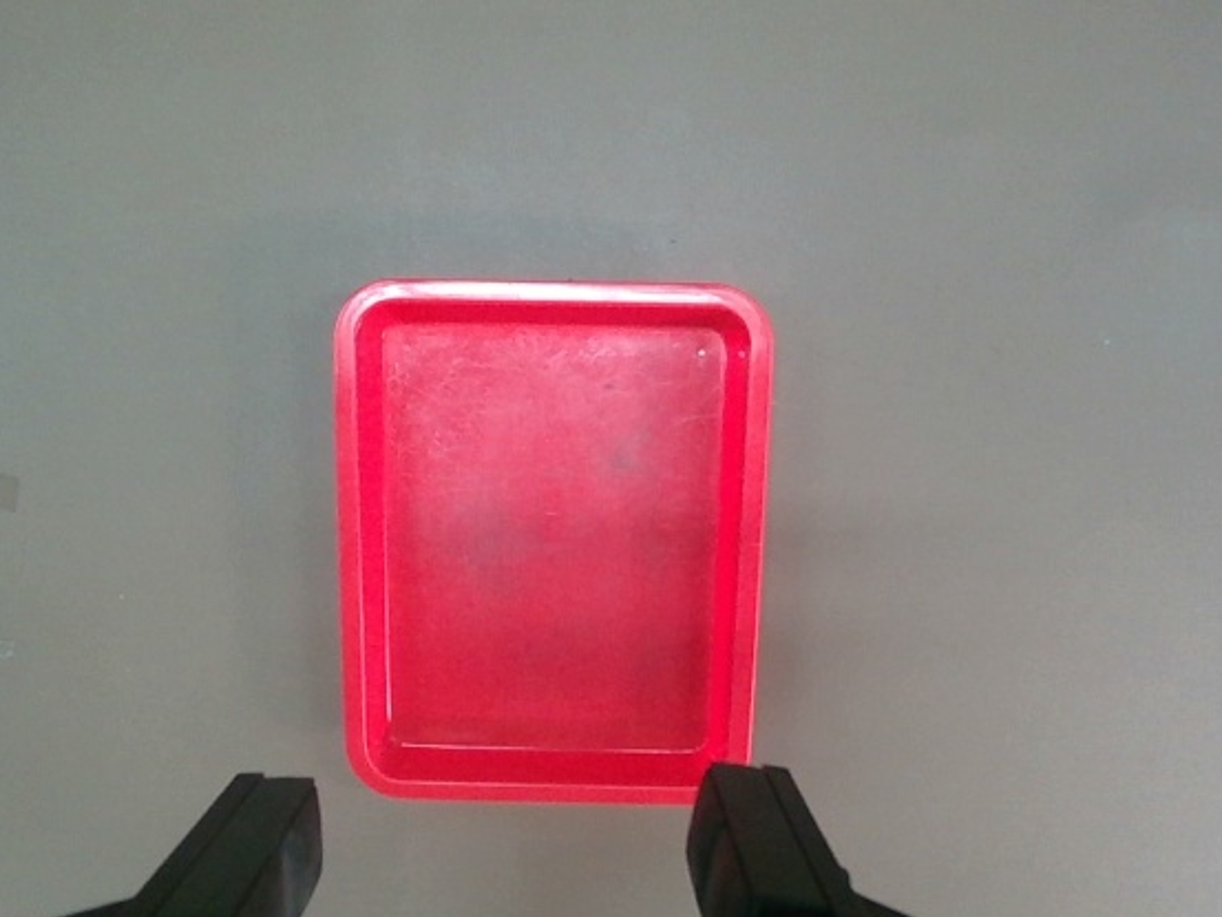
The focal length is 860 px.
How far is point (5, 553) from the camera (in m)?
0.573
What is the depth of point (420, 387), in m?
0.548
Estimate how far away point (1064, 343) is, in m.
0.535
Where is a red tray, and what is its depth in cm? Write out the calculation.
Position in the image: (553, 445)
Endpoints: (545, 798), (554, 283)
Span in the image = √((554 − 545)² + (798 − 283)²) = 515 px
Actual span ≈ 33.0 cm
Distance from the camera = focal length × actual span ÷ span in the image = 860 × 33.0 ÷ 515 = 55.1 cm
